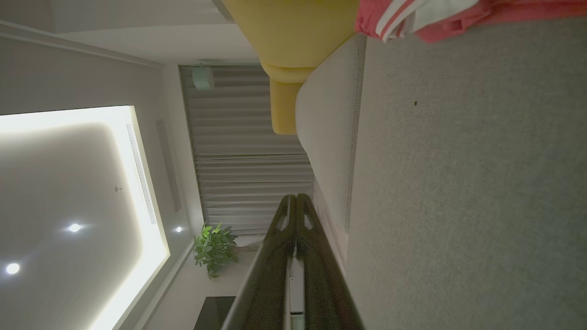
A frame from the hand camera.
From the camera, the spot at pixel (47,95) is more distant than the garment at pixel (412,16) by 60 inches.
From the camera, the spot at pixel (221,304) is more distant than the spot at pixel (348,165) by 86 inches.
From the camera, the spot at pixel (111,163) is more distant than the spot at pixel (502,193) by 92 inches.
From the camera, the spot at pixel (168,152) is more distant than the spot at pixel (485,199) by 131 inches.
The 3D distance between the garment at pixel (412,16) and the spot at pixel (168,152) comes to 154 inches.
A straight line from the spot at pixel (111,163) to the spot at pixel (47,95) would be 37 inches long.
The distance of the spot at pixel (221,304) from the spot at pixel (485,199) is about 126 inches.
